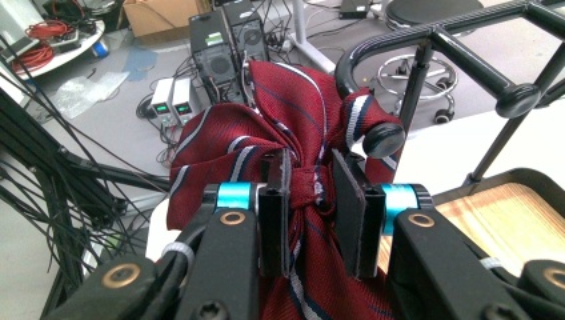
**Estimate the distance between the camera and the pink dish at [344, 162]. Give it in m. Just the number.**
not found

**Report the depth value at the black rack at [473, 66]. Give it in m. Just the number.**
0.106

**need distance point [12, 150] to point [516, 124]
Give it in m. Just the number.**
1.072

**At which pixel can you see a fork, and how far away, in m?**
not in view

